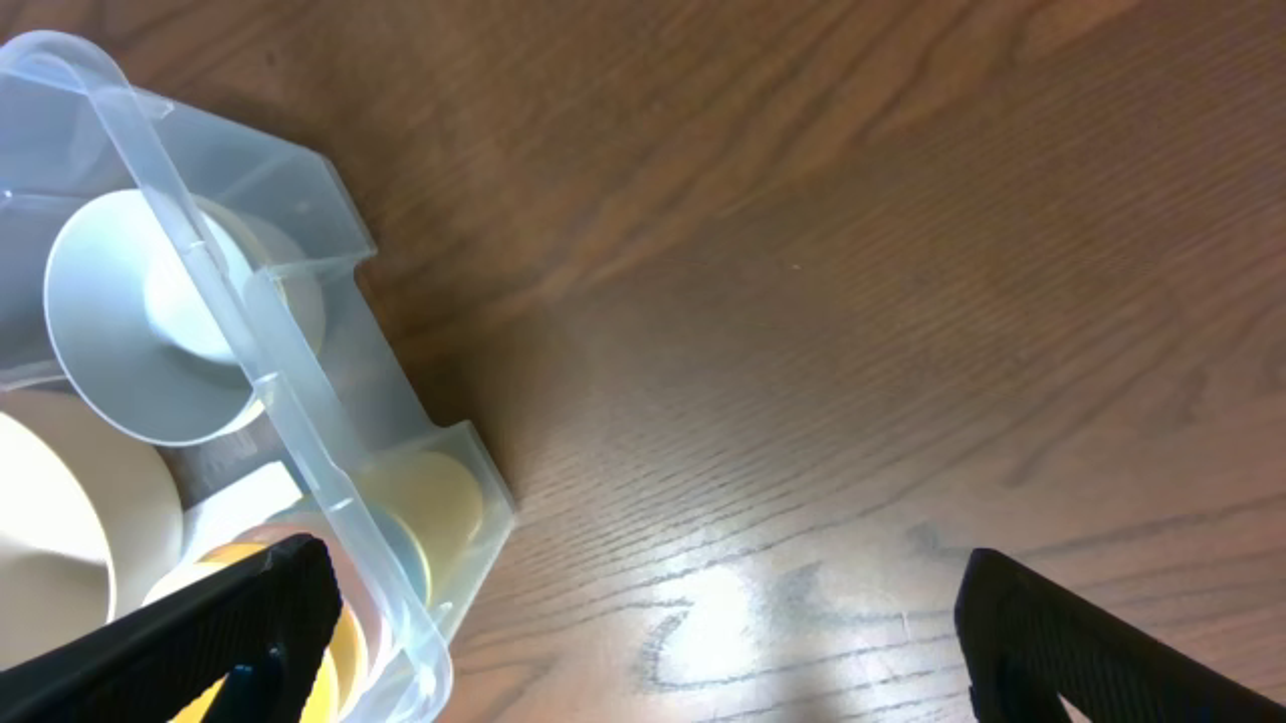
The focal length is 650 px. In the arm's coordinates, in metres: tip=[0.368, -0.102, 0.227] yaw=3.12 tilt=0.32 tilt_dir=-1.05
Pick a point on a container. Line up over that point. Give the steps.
Container: at (61, 159)
Going straight down, the gripper lands at: (718, 355)
Gap right in the picture ≈ -0.276 m
Gap up in the picture ≈ 0.087 m
Picture right, in the arm's axes = (cos(yaw), sin(yaw)) = (cos(3.12), sin(3.12)) = (-1.000, 0.022)
Picture up, in the arm's axes = (-sin(yaw), cos(yaw)) = (-0.022, -1.000)
Move = gap right × picture right + gap up × picture up = -0.276 × (-1.000, 0.022) + 0.087 × (-0.022, -1.000) = (0.274, -0.093) m
Target = tip + move = (0.368, -0.102) + (0.274, -0.093) = (0.642, -0.195) m
Distance to move = √(0.274² + (-0.093)²) = 0.289 m
Lined up already (within 0.02 m)? 0.289 ≥ 0.02, so no
